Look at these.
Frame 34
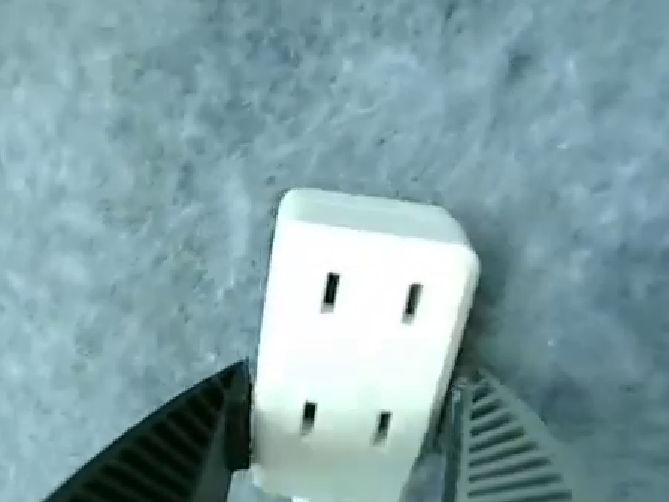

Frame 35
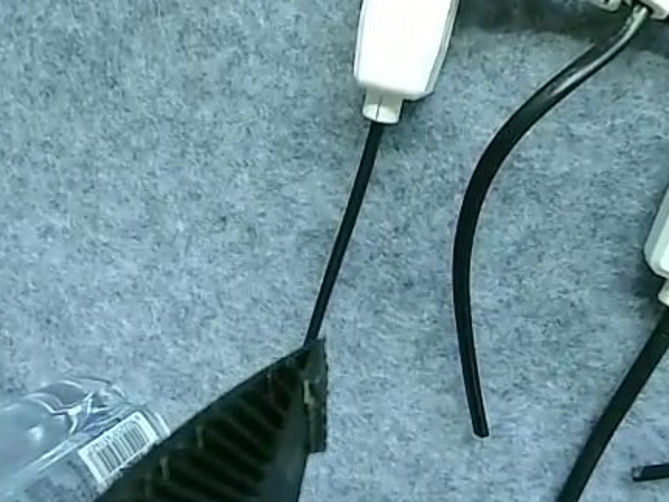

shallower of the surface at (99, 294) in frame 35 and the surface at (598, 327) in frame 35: The surface at (598, 327) in frame 35
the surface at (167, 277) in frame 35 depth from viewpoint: 0.224 meters
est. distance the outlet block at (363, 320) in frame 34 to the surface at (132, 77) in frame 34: 0.053 meters
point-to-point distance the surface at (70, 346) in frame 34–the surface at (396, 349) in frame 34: 0.063 meters
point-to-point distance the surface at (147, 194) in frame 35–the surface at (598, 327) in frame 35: 0.139 meters
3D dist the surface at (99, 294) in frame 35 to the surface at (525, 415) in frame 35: 0.139 meters
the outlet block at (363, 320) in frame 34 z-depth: 0.103 meters
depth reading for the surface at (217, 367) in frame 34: 0.125 meters
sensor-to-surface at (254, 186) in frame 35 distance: 0.210 meters
